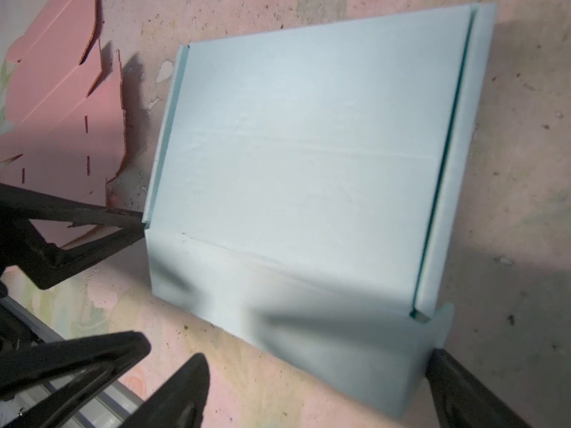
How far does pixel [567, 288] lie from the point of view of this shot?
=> ~3.3 inches
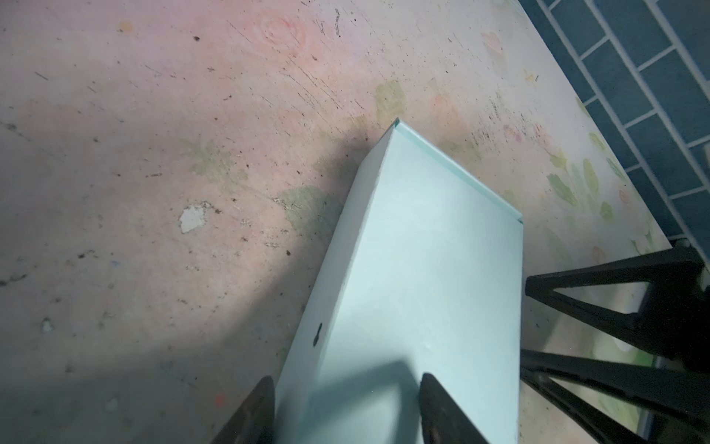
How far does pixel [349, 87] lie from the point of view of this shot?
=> ~7.4 inches
